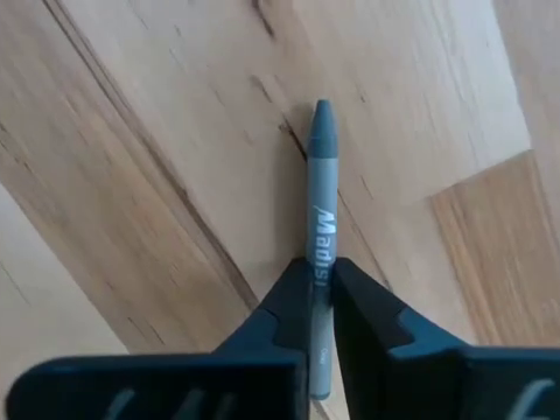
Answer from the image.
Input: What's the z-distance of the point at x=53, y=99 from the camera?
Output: 9.1 centimetres.
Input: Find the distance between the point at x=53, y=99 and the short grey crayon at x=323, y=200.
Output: 7.0 centimetres.
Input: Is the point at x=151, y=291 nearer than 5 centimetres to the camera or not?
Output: Nope.
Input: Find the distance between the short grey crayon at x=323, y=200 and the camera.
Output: 9.4 centimetres.
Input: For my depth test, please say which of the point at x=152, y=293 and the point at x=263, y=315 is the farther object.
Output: The point at x=152, y=293.
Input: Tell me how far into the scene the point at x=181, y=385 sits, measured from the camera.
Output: 3.5 centimetres.
